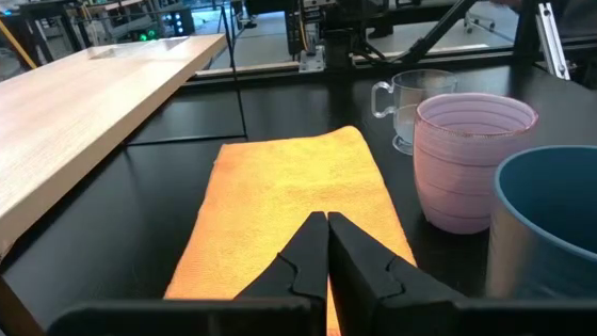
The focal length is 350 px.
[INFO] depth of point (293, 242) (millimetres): 82
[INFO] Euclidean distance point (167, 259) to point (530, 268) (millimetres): 279
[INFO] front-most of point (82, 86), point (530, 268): point (530, 268)
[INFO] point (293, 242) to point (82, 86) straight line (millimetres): 296
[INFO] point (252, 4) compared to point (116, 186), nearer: point (116, 186)
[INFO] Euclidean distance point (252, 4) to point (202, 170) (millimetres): 892
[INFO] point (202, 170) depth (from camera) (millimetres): 445
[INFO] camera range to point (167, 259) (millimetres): 312
